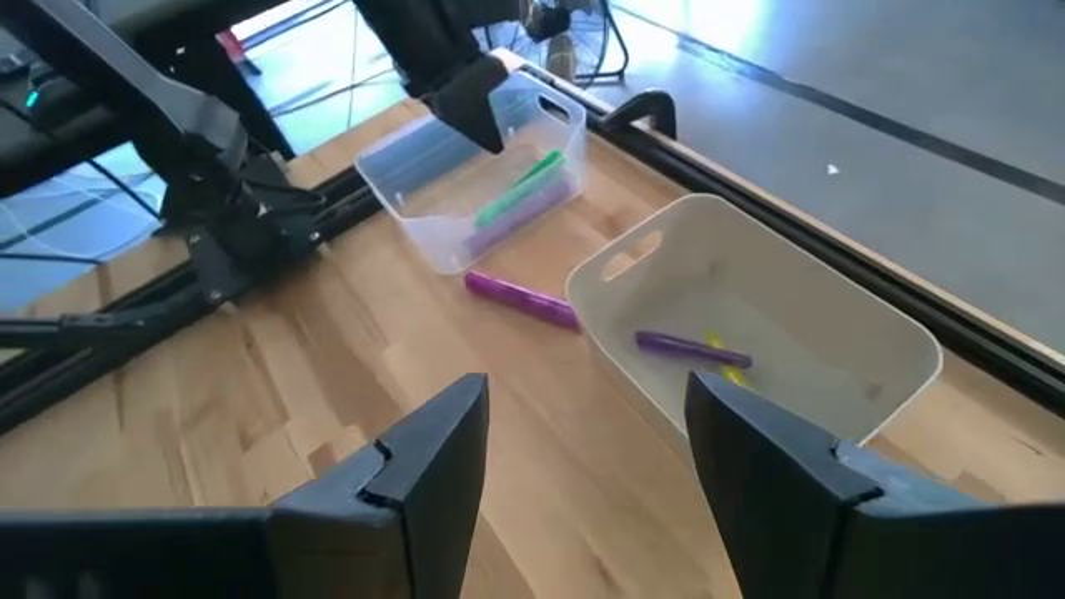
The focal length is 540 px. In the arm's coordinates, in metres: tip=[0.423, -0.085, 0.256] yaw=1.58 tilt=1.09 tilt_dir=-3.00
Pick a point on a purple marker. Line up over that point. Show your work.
Purple marker: at (538, 305)
Where the gripper would land: below the image
Error right in the image: about -0.076 m
Error up in the image: about 0.234 m
Image right, in the arm's axes = (cos(yaw), sin(yaw)) = (cos(1.58), sin(1.58)) = (-0.009, 1.000)
Image up, in the arm's axes = (-sin(yaw), cos(yaw)) = (-1.000, -0.009)
Move = error right * image right + error up * image up = -0.076 * (-0.009, 1.000) + 0.234 * (-1.000, -0.009) = (-0.233, -0.078) m
Target = tip + move = (0.423, -0.085) + (-0.233, -0.078) = (0.190, -0.163) m
Length of the move = sqrt((-0.233)^2 + (-0.078)^2) = 0.246 m
Lined up to begin with (within 0.02 m)? 0.246 >= 0.02, so no
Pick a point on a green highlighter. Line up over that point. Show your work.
Green highlighter: at (523, 188)
Where the gripper would land: below the image
Error right in the image: about -0.081 m
Error up in the image: about 0.339 m
Image right, in the arm's axes = (cos(yaw), sin(yaw)) = (cos(1.58), sin(1.58)) = (-0.009, 1.000)
Image up, in the arm's axes = (-sin(yaw), cos(yaw)) = (-1.000, -0.009)
Move = error right * image right + error up * image up = -0.081 * (-0.009, 1.000) + 0.339 * (-1.000, -0.009) = (-0.338, -0.084) m
Target = tip + move = (0.423, -0.085) + (-0.338, -0.084) = (0.085, -0.169) m
Length of the move = sqrt((-0.338)^2 + (-0.084)^2) = 0.348 m
Lined up to begin with (within 0.02 m)? 0.348 >= 0.02, so no
